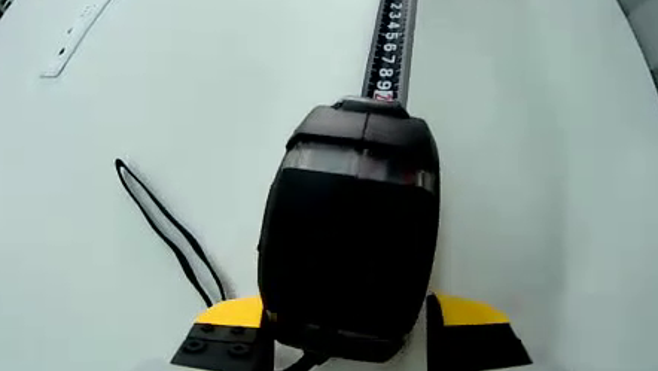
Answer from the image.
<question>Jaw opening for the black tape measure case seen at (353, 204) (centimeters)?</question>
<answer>4.0 centimeters.</answer>
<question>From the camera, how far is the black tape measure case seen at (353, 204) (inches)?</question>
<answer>2.7 inches.</answer>
